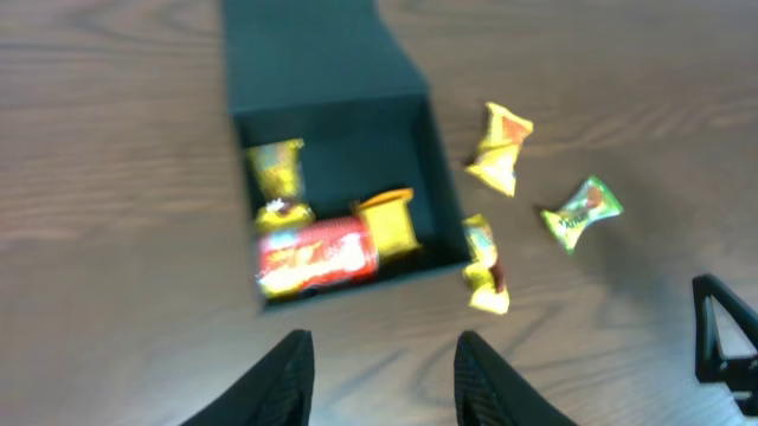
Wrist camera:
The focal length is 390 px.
### Between the green packet at <593, 206> and the box at <327, 84>, which lies closer to the gripper fingers?
the box

### Is the red crisp can at <320, 255> to your left, gripper-wise? Reply YES or NO.
YES

### How far ahead of the fingertips is the red crisp can at <320, 255>, measured along the gripper's pointing direction, in inches?
8.6 inches

